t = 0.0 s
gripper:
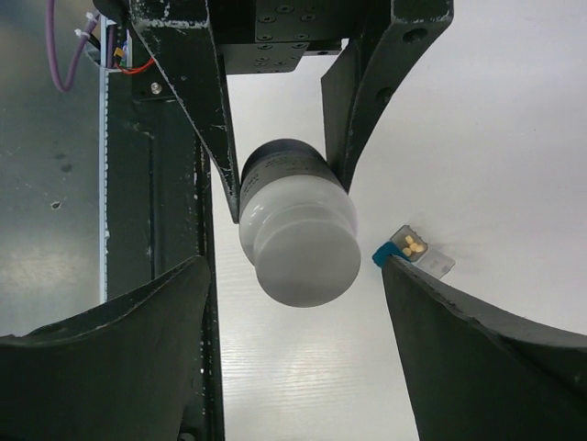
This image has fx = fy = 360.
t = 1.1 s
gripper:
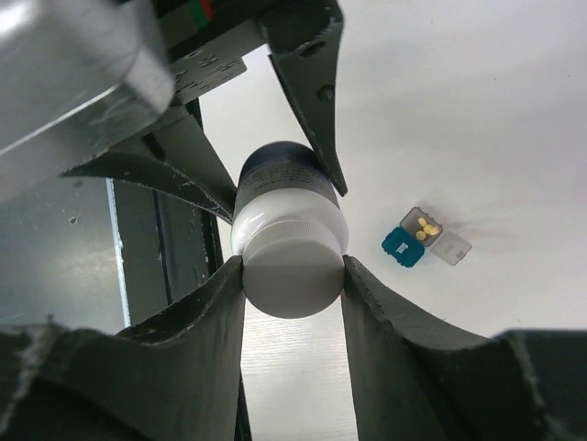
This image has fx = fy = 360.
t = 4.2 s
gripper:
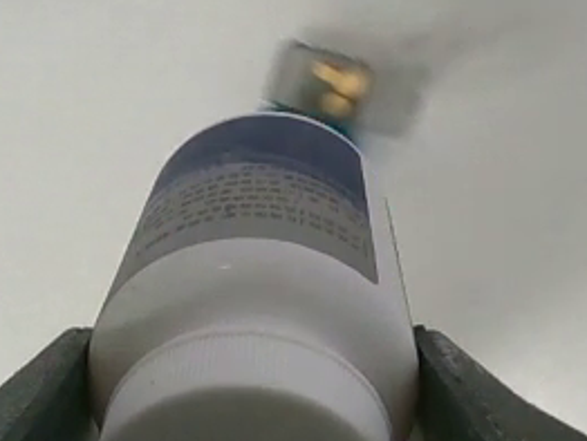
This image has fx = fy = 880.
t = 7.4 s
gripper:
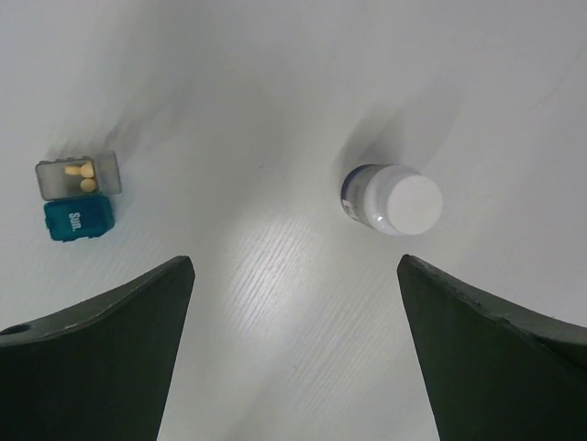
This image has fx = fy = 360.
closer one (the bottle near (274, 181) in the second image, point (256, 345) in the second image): The bottle near (274, 181) in the second image
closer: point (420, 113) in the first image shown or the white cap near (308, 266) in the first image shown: The white cap near (308, 266) in the first image shown
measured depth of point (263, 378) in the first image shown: 424mm
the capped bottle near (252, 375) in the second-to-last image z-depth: 101mm
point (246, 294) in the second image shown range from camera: 136mm
